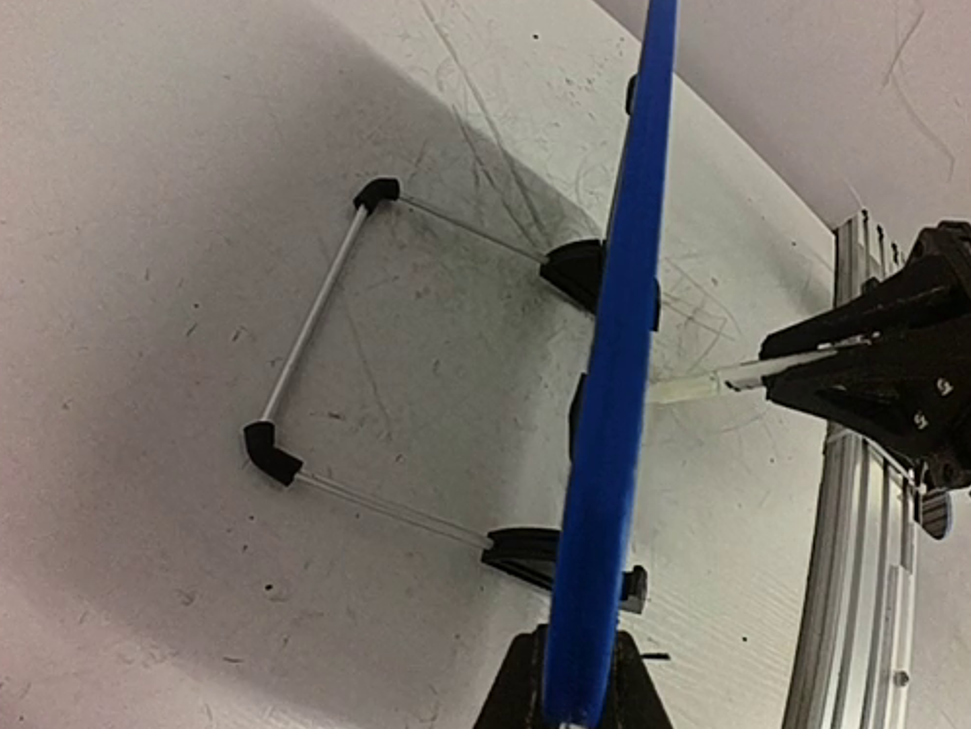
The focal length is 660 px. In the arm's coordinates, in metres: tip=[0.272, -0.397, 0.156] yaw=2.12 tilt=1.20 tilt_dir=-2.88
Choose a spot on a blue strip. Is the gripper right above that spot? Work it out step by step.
Blue strip: pixel (583, 597)
Where the gripper would land: (321, 691)
Gap right in the image ≈ -0.025 m (as if seen from straight overhead; perspective puts the point's pixel right of the landing spot)
Gap up in the image ≈ -0.001 m
Image right, in the arm's axes = (cos(yaw), sin(yaw)) = (cos(2.12), sin(2.12)) = (-0.522, 0.853)
Image up, in the arm's axes = (-sin(yaw), cos(yaw)) = (-0.853, -0.522)
Move = gap right * image right + gap up * image up = -0.025 * (-0.522, 0.853) + (-0.001) * (-0.853, -0.522) = (0.014, -0.021) m
Goal = tip + move = (0.272, -0.397) + (0.014, -0.021) = (0.286, -0.418) m
Distance to move = sqrt(0.014^2 + (-0.021)^2) = 0.025 m
Lined up (within 0.02 m)? 0.025 >= 0.02, so no
